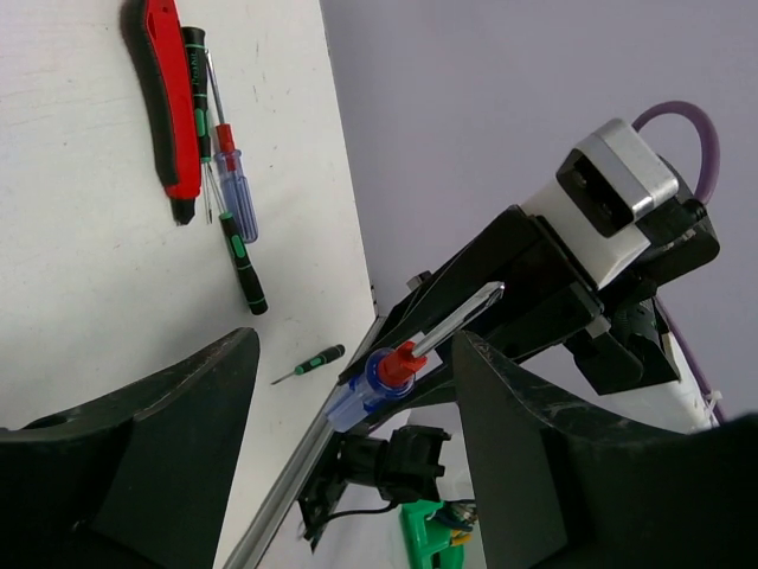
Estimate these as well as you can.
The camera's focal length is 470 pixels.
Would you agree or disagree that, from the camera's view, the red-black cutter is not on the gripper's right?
agree

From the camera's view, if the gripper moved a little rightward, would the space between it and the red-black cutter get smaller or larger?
larger

